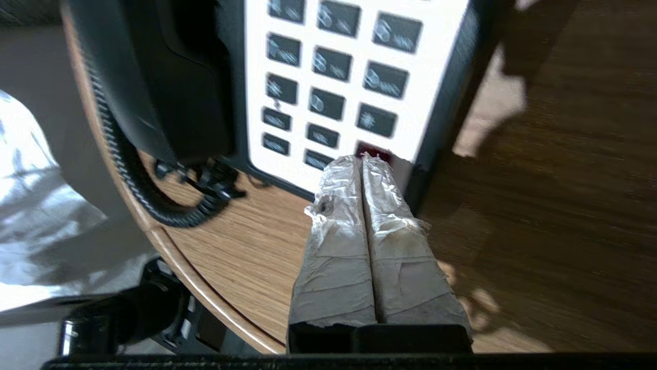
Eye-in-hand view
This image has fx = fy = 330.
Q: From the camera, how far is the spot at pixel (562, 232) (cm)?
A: 13.6
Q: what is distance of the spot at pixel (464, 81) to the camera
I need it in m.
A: 0.098
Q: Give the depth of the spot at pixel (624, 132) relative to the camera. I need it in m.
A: 0.114
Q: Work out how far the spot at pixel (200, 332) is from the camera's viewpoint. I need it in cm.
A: 52.8
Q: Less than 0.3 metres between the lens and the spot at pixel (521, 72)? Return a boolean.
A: True
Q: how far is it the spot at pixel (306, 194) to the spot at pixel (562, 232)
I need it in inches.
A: 4.3
